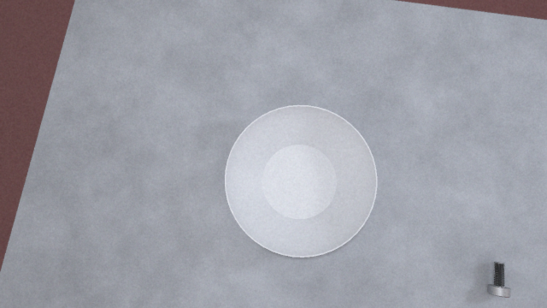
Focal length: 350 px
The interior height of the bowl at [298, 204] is 32 millimetres.
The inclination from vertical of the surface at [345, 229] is 42°.
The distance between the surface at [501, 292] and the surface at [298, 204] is 210 millimetres.
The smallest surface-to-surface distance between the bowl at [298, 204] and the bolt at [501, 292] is 138 millimetres.
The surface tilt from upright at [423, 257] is 90°.
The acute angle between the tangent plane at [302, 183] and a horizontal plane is 0°.
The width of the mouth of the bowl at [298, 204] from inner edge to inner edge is 145 millimetres.
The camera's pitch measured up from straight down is 9°.
